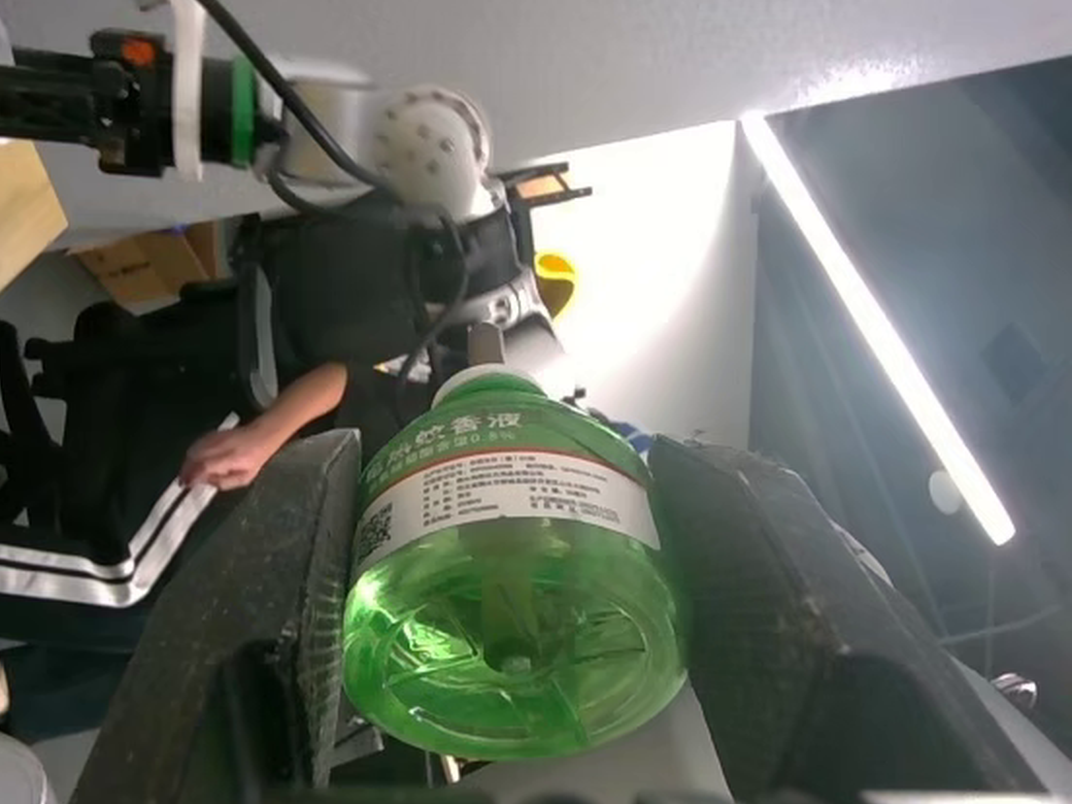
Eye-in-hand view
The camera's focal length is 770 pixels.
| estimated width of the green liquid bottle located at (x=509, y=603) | 3 centimetres |
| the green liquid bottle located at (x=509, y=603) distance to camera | 8 centimetres |
